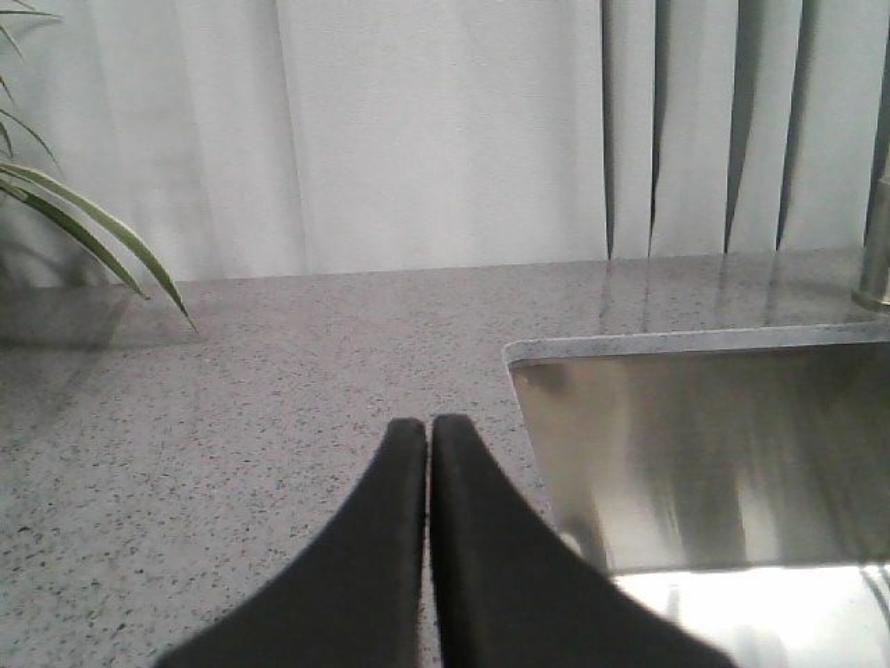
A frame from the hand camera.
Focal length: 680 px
Prompt: I need to line up with the green leaf near (118, 230). How far sideways? Roughly is fine. Answer in a sentence.
Response: It comes to 7 inches left.

Prompt: Looking down the gripper's axis, how far ahead of the tips is the green leaf near (118, 230)? Roughly is fine. Tell me briefly.
Response: 12 inches in the pointing direction.

